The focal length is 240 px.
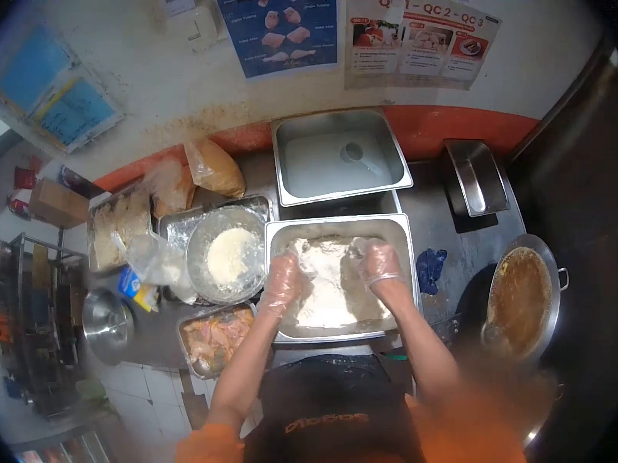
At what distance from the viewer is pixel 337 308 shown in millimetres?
564

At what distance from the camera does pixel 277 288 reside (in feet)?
1.35

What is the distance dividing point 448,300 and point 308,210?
2.018ft

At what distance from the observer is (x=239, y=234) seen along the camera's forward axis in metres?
0.65

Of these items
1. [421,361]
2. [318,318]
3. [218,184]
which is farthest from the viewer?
[218,184]

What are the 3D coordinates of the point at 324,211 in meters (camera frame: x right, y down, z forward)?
(0.048, -0.060, 0.724)

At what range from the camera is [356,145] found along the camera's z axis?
2.050ft

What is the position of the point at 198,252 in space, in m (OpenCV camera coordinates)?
(-0.309, 0.058, 0.610)

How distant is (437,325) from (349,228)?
478 mm

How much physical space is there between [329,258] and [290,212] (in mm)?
200

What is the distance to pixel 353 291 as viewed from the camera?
1.856 feet

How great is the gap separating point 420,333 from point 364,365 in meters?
0.19

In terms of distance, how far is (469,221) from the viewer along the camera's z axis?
2.681 ft

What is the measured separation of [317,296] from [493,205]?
0.84 metres

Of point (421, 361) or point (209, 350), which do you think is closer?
point (421, 361)

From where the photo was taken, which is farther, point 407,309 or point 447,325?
point 447,325

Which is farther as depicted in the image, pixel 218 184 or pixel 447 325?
pixel 447 325

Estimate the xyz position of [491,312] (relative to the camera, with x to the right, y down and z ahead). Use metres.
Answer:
(0.558, 0.244, 0.531)

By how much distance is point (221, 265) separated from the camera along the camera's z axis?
62.8 cm

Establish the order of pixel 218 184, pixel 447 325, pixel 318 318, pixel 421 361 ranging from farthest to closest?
pixel 447 325 → pixel 218 184 → pixel 318 318 → pixel 421 361

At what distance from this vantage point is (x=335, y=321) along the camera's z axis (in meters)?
0.54

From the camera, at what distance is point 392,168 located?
62.5 centimetres

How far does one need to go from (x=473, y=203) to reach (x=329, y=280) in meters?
0.78
